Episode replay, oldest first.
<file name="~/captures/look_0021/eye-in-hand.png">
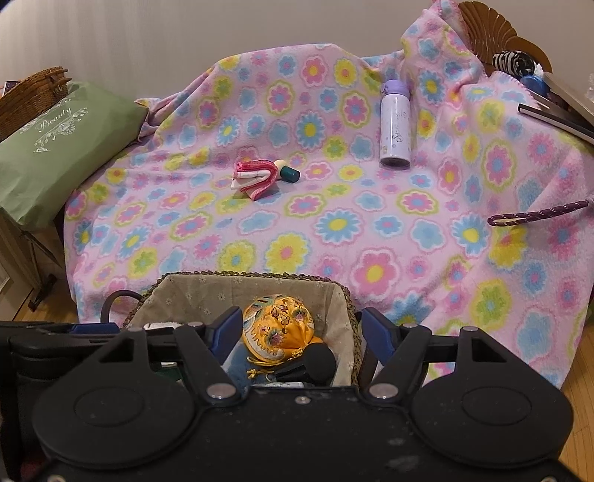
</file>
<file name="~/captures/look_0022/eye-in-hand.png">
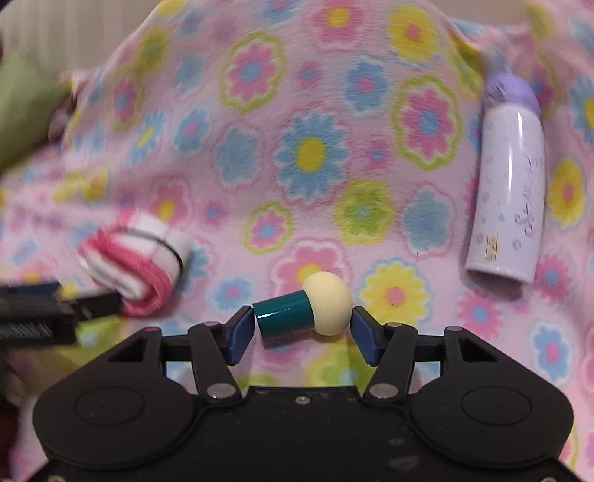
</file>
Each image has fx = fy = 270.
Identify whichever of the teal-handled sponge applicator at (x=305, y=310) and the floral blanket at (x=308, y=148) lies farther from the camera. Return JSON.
{"value": "floral blanket"}
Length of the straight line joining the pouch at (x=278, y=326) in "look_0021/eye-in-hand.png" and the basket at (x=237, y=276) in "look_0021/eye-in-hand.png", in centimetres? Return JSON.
{"value_cm": 8.9}
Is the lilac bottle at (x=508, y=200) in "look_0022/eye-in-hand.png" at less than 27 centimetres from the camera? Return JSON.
{"value": true}
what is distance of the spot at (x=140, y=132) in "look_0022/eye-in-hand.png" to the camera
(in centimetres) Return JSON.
{"value_cm": 26.0}
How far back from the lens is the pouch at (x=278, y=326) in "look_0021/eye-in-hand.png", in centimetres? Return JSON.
{"value_cm": 26.0}
